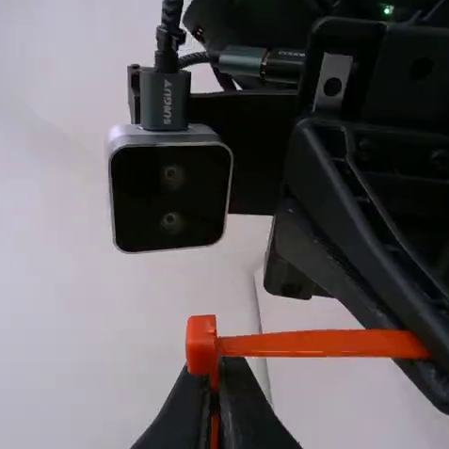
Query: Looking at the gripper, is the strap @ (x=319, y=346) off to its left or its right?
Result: Confirmed: right.
